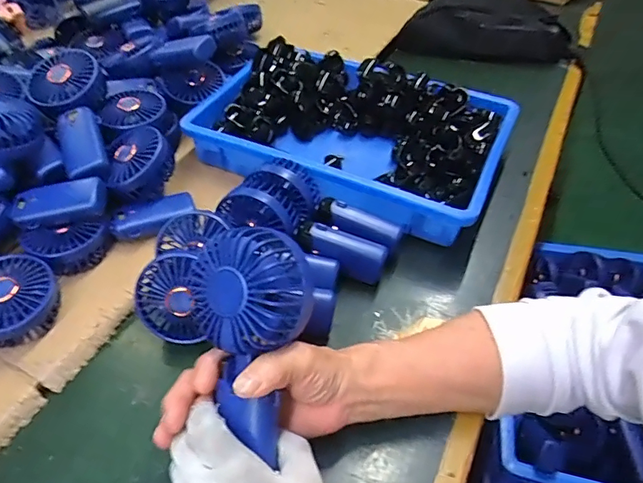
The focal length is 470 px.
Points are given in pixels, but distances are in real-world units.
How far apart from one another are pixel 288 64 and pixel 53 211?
0.379m

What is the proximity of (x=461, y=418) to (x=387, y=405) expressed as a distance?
7.3cm

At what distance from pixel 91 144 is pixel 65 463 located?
12.55 inches

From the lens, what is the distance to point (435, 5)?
831mm

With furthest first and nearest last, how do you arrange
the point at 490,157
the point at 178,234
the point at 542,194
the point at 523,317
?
the point at 542,194 → the point at 490,157 → the point at 178,234 → the point at 523,317

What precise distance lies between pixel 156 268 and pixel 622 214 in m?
1.792

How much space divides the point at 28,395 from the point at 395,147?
491 mm

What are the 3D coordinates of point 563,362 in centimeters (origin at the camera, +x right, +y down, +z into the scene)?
(18.9, 9.5, 38.9)

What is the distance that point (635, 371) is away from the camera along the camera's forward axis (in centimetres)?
32.9

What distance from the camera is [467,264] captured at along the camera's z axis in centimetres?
53.8

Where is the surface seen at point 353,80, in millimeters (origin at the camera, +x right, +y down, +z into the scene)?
(45, -229, 679)

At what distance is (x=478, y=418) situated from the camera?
0.401 m

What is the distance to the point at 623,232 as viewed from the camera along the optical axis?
1785mm

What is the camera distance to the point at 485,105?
622mm

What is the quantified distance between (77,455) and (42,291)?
154 mm

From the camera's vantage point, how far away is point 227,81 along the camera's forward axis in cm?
66.1

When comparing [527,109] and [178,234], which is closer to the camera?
[178,234]

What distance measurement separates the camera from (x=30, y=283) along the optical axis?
0.436 metres

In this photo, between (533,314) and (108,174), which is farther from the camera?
(108,174)

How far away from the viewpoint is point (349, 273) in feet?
1.634

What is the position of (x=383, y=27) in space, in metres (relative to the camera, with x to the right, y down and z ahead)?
(0.123, -0.431, 0.967)

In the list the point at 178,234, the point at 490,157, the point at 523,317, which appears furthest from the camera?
the point at 490,157
